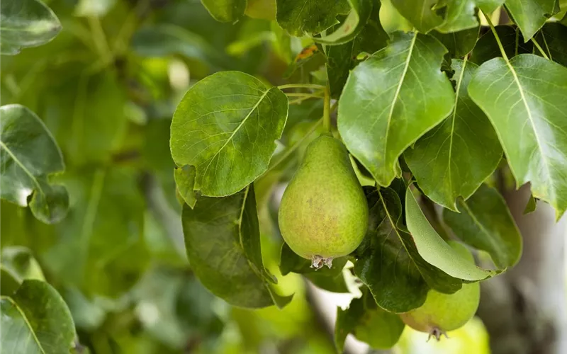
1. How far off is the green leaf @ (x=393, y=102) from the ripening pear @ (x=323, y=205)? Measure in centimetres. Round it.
About 7 cm
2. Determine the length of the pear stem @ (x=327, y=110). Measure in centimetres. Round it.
About 3 cm
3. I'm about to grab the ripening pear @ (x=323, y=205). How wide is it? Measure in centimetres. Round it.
About 5 cm
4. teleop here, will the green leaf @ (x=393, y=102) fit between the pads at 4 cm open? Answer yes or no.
No
